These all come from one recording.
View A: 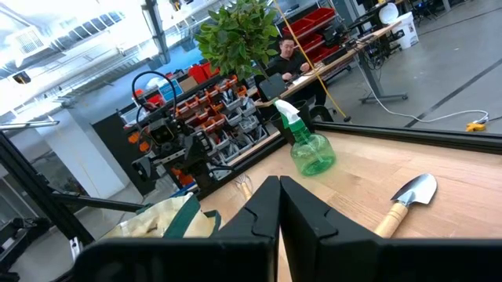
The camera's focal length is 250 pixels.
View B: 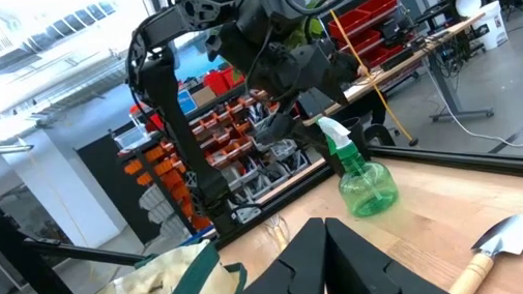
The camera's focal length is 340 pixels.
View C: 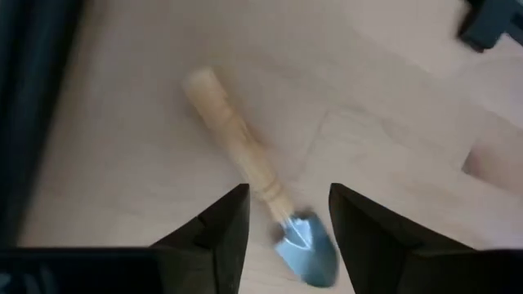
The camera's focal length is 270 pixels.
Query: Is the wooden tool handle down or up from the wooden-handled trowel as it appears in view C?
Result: up
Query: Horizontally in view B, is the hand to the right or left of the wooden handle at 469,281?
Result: left
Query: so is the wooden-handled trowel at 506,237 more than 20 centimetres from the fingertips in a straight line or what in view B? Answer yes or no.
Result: Yes.
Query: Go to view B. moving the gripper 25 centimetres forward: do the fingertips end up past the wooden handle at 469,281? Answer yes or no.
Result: Yes.
